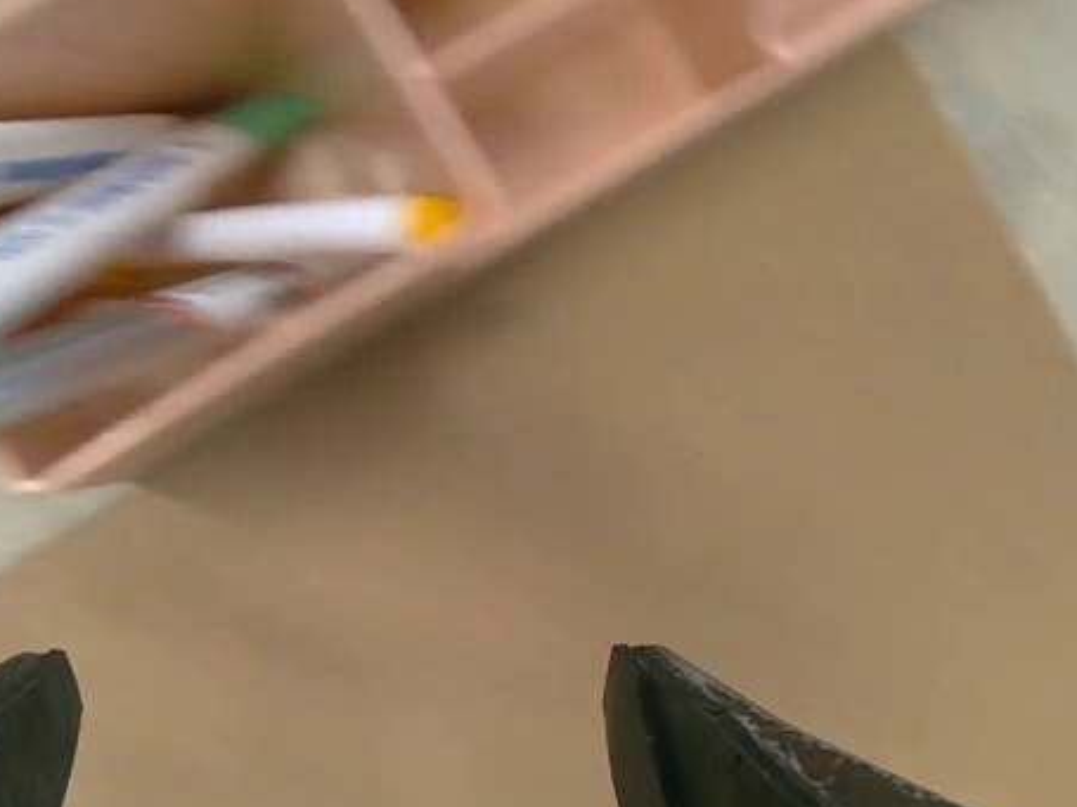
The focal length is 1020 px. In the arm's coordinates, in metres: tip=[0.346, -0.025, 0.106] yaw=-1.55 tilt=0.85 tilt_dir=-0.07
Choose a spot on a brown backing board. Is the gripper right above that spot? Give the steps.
Brown backing board: pixel (732, 441)
Spot straight below the gripper: (323, 613)
Gap right in the image: about 0.098 m
Gap up in the image: about 0.042 m
Image right, in the arm's axes = (cos(yaw), sin(yaw)) = (cos(-1.55), sin(-1.55)) = (0.021, -1.000)
Image up, in the arm's axes = (-sin(yaw), cos(yaw)) = (1.000, 0.021)
Move = gap right * image right + gap up * image up = 0.098 * (0.021, -1.000) + 0.042 * (1.000, 0.021) = (0.044, -0.097) m
Target = tip + move = (0.346, -0.025) + (0.044, -0.097) = (0.390, -0.122) m
Length of the move = sqrt(0.044^2 + (-0.097)^2) = 0.107 m
Lined up (within 0.02 m)? 0.107 >= 0.02, so no
